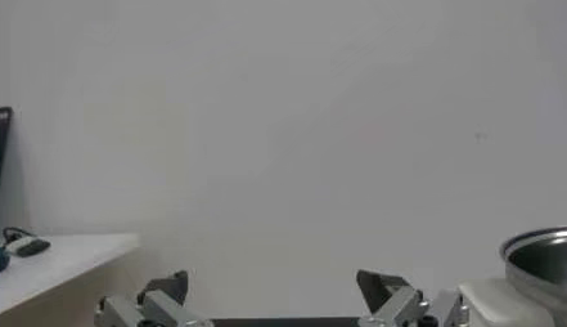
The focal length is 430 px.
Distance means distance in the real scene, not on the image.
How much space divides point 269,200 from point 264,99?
159 mm

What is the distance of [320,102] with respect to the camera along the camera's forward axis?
0.665 metres

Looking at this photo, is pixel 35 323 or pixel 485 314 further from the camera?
pixel 35 323

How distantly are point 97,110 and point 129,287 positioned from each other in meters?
0.316

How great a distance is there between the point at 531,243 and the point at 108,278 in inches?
25.29

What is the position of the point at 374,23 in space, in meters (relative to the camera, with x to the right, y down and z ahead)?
(0.133, -0.205, 0.648)

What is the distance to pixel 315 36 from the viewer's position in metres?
0.660

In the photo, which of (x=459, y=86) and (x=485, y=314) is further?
(x=459, y=86)

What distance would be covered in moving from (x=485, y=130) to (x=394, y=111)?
5.12 inches

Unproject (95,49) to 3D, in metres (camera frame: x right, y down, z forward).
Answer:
(-0.322, -0.194, 0.708)

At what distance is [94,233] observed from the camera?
724mm

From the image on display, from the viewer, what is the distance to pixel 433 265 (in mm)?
657

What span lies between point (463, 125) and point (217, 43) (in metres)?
0.392

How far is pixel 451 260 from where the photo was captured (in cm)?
65.3

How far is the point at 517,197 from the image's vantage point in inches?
25.04

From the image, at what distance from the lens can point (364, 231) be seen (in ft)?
2.188

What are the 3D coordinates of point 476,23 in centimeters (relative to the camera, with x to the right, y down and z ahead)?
(27.1, -19.6, 63.0)

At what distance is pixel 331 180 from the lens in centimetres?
66.9

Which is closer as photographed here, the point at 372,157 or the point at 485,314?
the point at 485,314

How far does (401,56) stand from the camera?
25.42 inches

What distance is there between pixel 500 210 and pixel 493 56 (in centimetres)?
22.1
